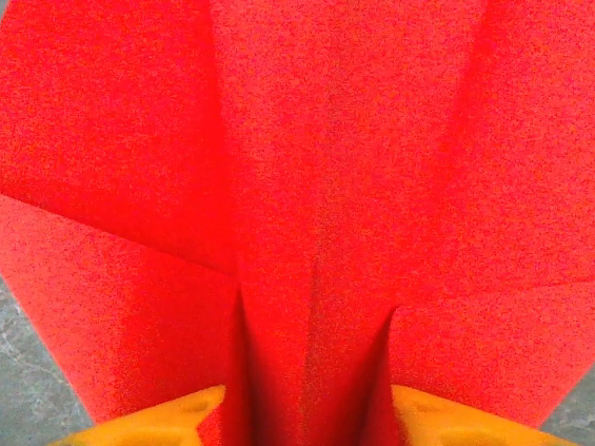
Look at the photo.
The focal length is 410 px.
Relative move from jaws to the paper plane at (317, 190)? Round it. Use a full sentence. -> Using the gripper's own axes, the move from the fingertips to the paper plane at (317, 190) is 0 inches to the right, 2 inches up and 0 inches forward.
